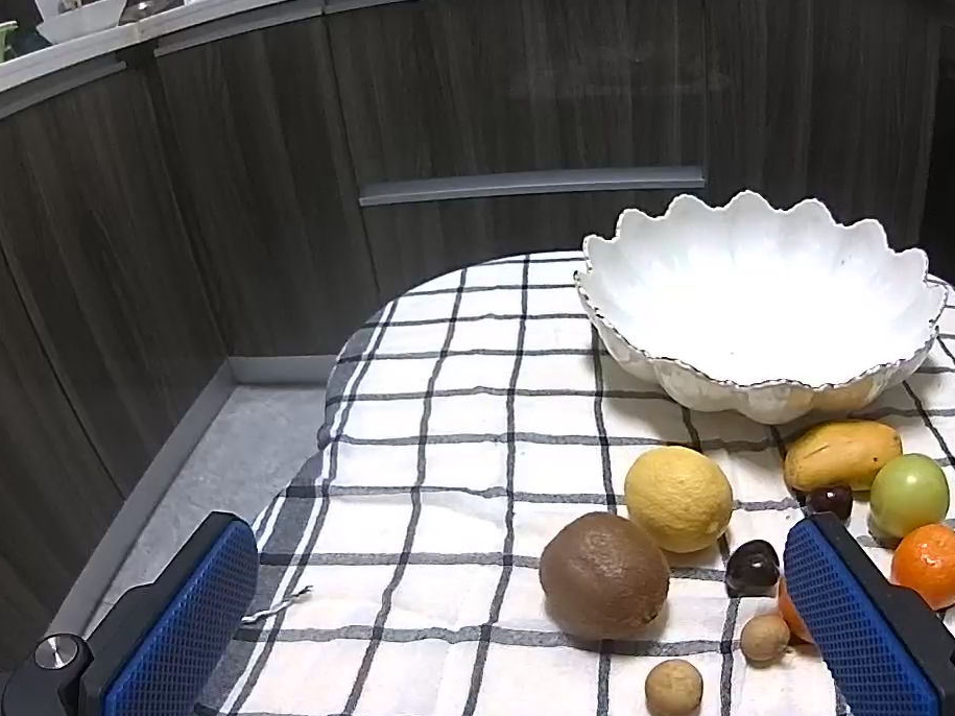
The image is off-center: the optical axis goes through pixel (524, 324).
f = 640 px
Q: What translation vector, in inches, points from the camera to the kiwi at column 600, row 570? Axes: x forward, y left, z up.
A: (10.7, -1.4, -4.1)
Q: Give the lemon's coordinates in the camera frame, in inches, with axes x forward, y left, z up.
A: (12.2, -3.1, -3.0)
